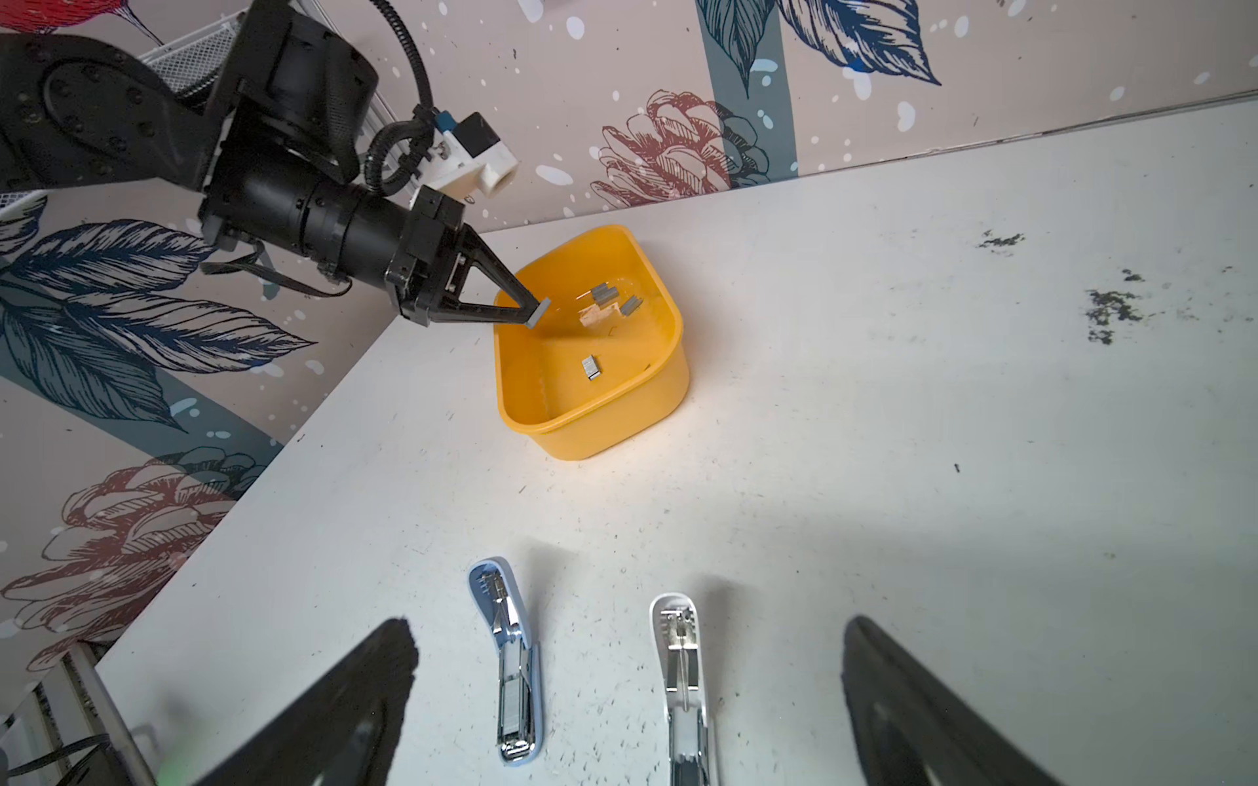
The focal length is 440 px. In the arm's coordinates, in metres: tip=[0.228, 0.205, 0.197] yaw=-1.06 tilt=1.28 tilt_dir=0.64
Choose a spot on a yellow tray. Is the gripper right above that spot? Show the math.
Yellow tray: at (578, 413)
Where the gripper would land: (771, 760)
Error right in the image ≈ -0.082 m
Error up in the image ≈ 0.183 m
Image right, in the arm's axes = (cos(yaw), sin(yaw)) = (cos(-1.06), sin(-1.06)) = (0.489, -0.872)
Image up, in the arm's axes = (-sin(yaw), cos(yaw)) = (0.872, 0.489)
Move = error right * image right + error up * image up = -0.082 * (0.489, -0.872) + 0.183 * (0.872, 0.489) = (0.119, 0.161) m
New position = tip + move = (0.228, 0.205) + (0.119, 0.161) = (0.347, 0.366) m
Distance to move = sqrt(0.119^2 + 0.161^2) = 0.200 m
Lined up (within 0.02 m)? 0.200 >= 0.02, so no
